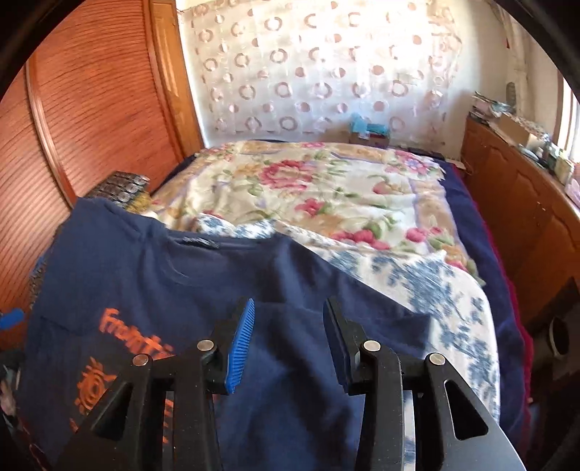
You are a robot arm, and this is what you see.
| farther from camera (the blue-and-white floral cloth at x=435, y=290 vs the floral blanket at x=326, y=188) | The floral blanket. |
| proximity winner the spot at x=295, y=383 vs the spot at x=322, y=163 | The spot at x=295, y=383. |
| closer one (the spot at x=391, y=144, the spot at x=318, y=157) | The spot at x=318, y=157. |
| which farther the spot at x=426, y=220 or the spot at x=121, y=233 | The spot at x=426, y=220. |
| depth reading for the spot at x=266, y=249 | 22 centimetres. |
